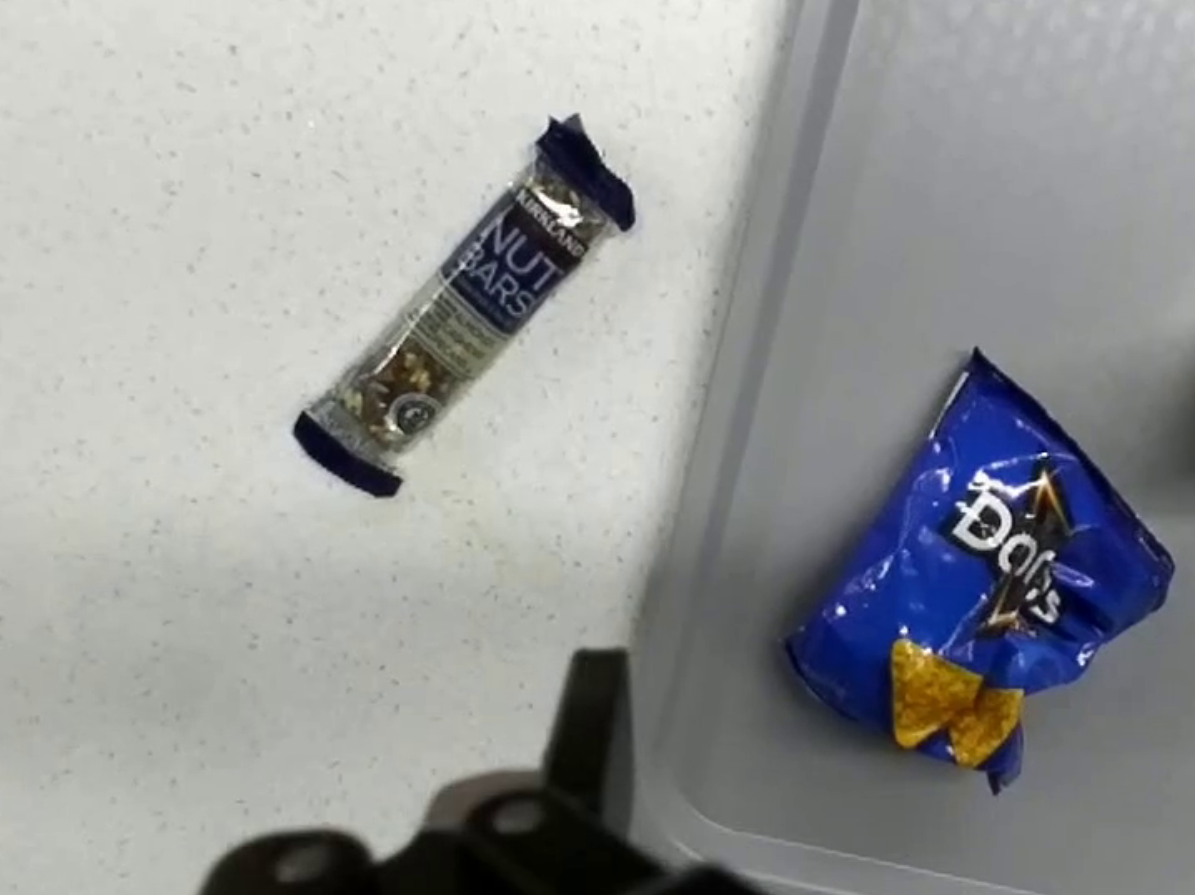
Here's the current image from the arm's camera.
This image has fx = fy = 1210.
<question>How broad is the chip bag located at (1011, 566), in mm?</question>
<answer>Around 96mm, I'd say.</answer>
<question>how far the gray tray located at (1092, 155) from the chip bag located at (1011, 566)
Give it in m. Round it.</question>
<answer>Best guess: 0.15m.</answer>
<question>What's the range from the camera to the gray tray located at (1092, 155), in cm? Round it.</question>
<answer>It's about 45cm away.</answer>
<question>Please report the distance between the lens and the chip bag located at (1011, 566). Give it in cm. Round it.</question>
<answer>44cm from the camera.</answer>
